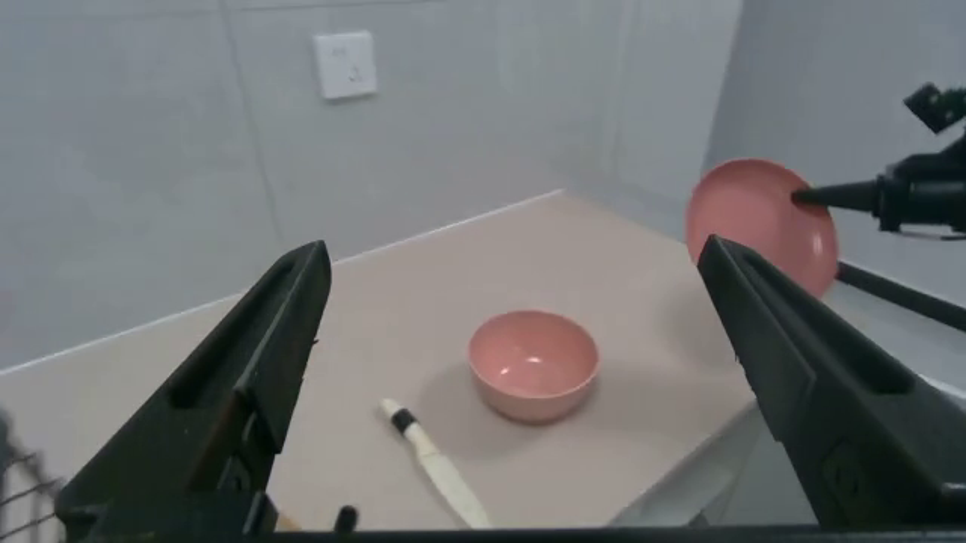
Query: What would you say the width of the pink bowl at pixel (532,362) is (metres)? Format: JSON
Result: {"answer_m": 0.147}
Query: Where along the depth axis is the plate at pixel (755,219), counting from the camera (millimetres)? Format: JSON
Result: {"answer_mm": 557}
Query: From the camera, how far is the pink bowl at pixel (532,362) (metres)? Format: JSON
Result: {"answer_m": 0.626}
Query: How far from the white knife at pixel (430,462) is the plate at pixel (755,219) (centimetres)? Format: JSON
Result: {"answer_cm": 44.4}
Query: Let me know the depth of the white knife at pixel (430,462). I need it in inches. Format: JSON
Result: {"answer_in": 19.7}
